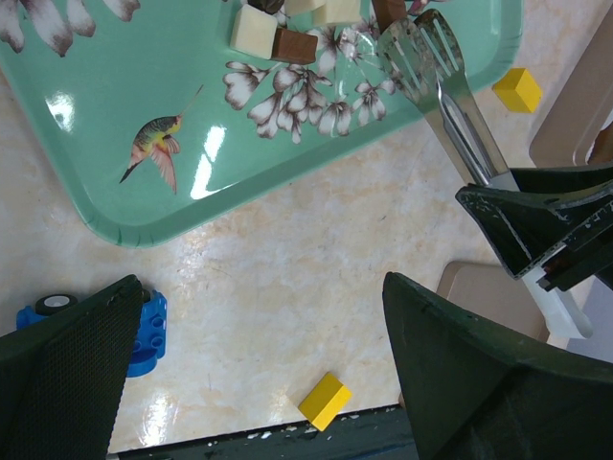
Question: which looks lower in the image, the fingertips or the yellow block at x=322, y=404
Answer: the yellow block at x=322, y=404

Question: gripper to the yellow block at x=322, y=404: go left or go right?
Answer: right

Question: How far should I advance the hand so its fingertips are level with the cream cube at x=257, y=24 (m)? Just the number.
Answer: 0.193

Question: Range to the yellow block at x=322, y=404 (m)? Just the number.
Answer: 0.419

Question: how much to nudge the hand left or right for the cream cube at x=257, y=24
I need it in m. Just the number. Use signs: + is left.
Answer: +0.004

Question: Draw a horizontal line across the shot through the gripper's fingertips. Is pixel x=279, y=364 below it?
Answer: yes

